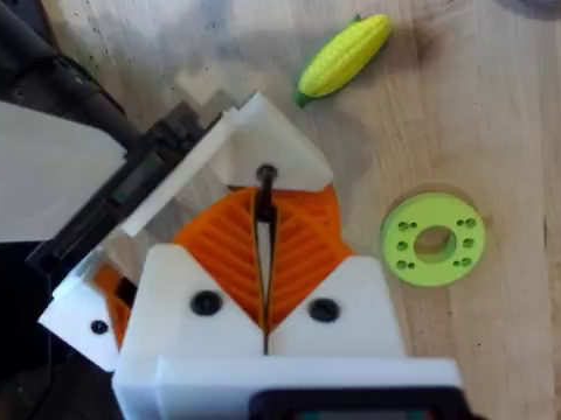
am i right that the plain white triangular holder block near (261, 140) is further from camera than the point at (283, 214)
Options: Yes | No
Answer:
Yes
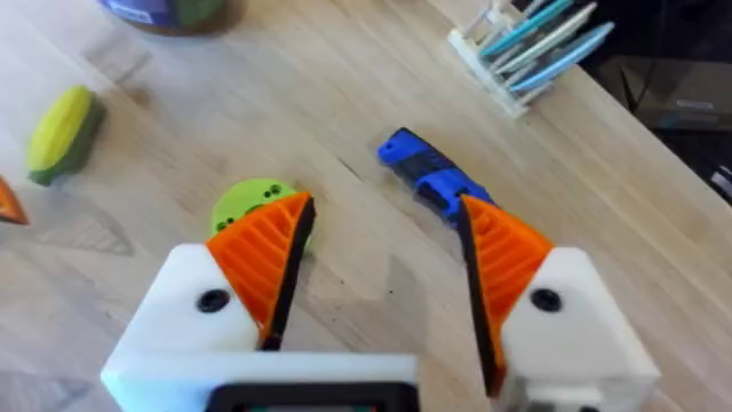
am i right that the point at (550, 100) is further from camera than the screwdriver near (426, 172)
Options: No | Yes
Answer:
Yes
